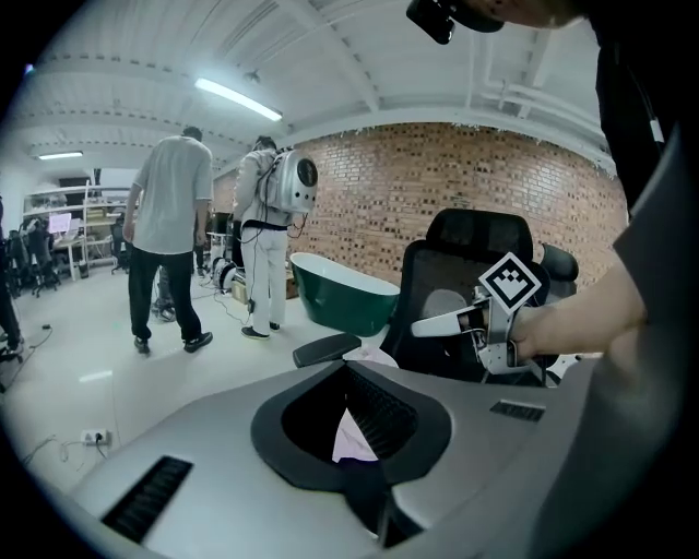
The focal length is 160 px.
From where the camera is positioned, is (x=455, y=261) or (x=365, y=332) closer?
(x=455, y=261)

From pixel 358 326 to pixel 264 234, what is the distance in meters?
1.210

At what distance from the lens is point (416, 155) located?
61.01 inches

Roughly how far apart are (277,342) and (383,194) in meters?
1.918

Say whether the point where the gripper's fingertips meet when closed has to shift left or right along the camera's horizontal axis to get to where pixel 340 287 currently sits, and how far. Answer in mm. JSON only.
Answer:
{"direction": "left", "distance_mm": 90}

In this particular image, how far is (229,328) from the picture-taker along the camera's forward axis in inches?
52.89

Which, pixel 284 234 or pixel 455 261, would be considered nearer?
pixel 455 261

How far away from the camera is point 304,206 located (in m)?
1.012

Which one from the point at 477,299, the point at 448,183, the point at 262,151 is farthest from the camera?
the point at 448,183

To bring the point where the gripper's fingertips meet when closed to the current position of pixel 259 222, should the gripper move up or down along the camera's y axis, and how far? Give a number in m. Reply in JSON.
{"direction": "up", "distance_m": 0.455}

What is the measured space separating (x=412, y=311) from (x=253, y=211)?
113.4 cm

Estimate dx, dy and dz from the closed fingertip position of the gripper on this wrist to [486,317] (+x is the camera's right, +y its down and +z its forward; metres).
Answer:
(0.178, -0.001, 0.072)

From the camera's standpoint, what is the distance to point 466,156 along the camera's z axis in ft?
4.326

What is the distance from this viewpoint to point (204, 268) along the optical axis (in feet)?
8.098

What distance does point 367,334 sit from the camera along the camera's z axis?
5.644 feet

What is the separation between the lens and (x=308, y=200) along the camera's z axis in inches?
39.96

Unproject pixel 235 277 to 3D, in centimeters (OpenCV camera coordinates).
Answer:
(-150.4, -1.0, 192.6)

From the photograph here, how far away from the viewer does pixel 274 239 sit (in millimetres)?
1185

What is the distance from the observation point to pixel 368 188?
1857 millimetres

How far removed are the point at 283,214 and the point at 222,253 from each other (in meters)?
2.996

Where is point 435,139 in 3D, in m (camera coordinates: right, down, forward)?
(0.982, -1.599, 1.422)

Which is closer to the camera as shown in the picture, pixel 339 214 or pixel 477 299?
pixel 477 299

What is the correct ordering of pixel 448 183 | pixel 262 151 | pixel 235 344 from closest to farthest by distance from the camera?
pixel 262 151 < pixel 235 344 < pixel 448 183

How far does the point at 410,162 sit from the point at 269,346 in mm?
2385

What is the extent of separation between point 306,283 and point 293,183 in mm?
953

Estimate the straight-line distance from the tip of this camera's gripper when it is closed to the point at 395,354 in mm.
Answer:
568

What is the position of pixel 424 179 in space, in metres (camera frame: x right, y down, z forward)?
(0.827, -1.096, 1.568)
